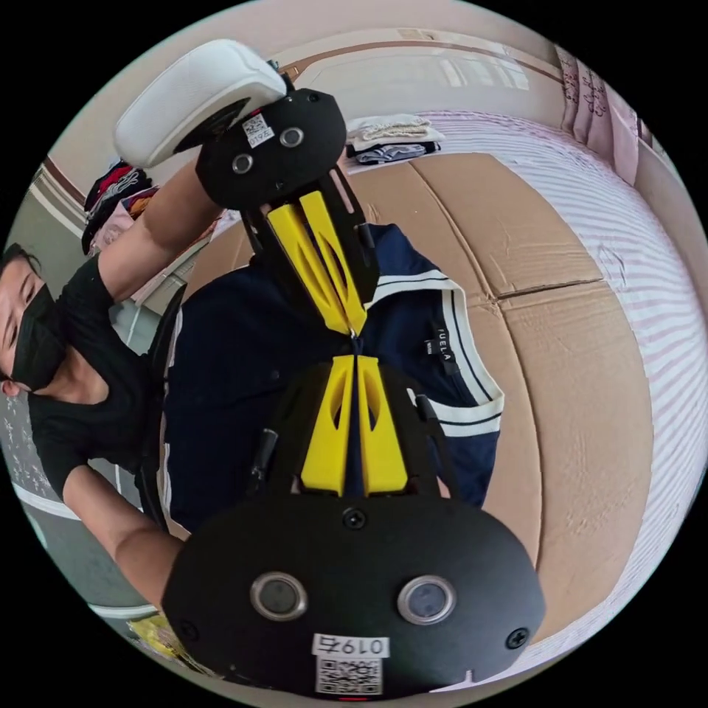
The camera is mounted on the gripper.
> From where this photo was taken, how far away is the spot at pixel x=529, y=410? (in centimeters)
20.3 cm
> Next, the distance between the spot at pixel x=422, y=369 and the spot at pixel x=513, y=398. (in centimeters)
12.7 cm
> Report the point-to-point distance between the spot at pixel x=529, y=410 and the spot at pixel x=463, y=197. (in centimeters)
44.5 cm
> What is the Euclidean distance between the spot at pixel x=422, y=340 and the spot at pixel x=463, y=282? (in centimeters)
12.4 cm
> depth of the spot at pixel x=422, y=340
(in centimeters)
26.5 cm
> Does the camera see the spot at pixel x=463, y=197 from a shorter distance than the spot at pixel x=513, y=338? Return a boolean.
False
